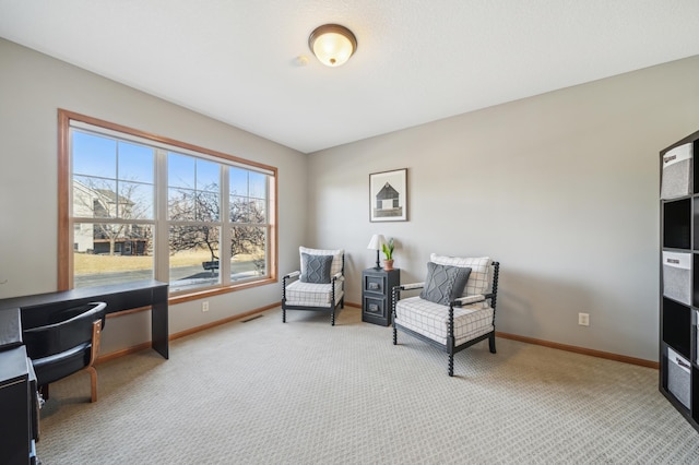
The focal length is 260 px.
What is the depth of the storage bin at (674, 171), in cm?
175.8
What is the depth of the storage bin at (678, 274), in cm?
176.6
